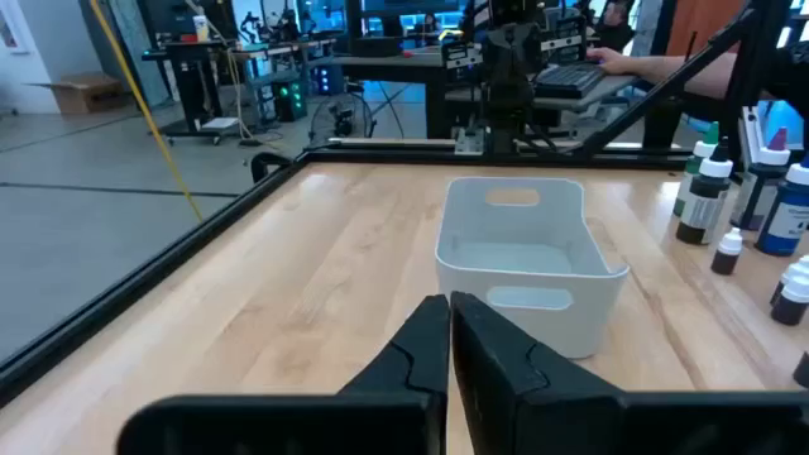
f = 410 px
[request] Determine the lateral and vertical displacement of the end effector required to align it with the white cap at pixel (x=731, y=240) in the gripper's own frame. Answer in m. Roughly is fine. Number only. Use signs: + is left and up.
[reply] (-0.31, -0.09)
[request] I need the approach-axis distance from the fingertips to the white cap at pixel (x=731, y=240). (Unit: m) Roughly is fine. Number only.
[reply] 0.28
